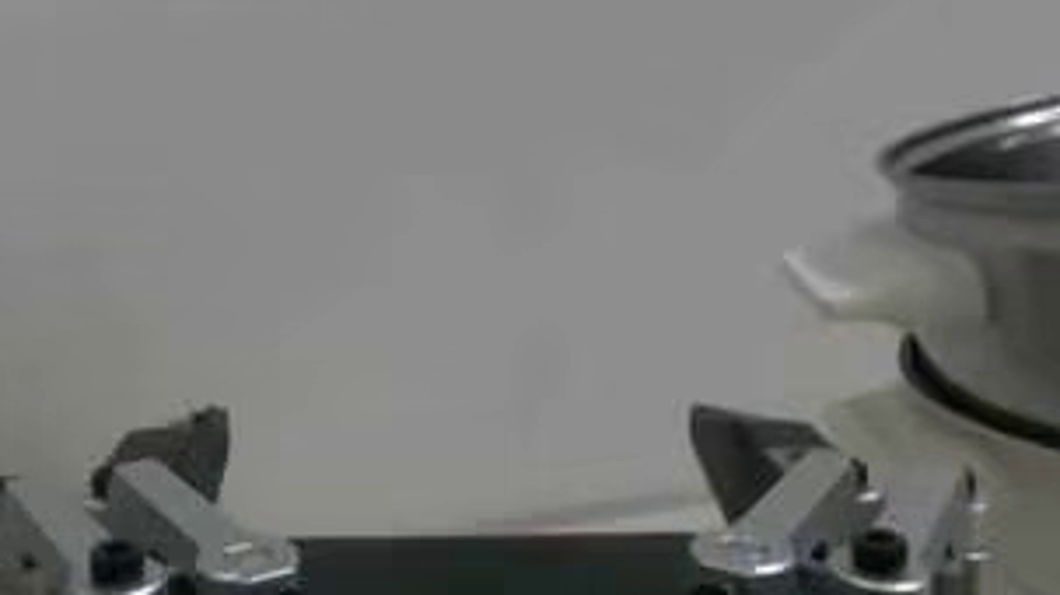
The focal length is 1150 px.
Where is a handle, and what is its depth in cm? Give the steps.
Position in the image: (869, 274)
Opposite edges: (788, 273), (977, 273)
Apparent span = 977 - 788 = 189 px
Actual span ≈ 5.7 cm
Distance from the camera = focal length · actual span / apparent span = 1150 · 5.7 / 189 = 34.7 cm
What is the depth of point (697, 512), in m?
0.668
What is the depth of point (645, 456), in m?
0.691
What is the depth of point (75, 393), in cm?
73.3
